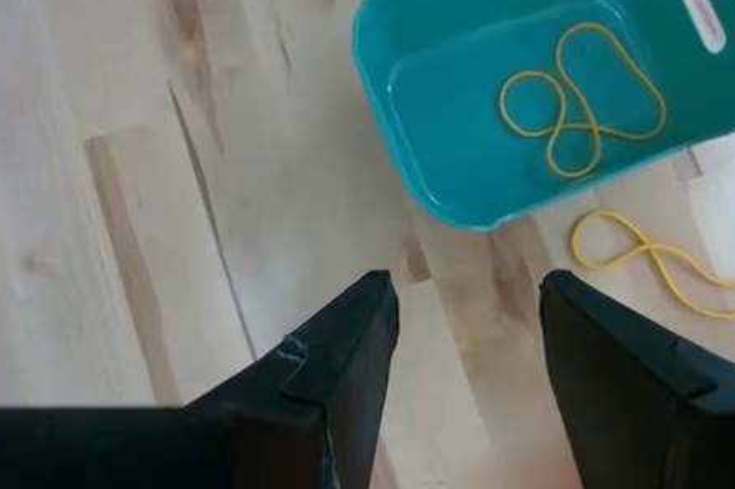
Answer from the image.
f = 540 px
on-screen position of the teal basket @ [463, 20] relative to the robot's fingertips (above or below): above
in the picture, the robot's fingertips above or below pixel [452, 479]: above
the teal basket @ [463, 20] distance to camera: 249 millimeters
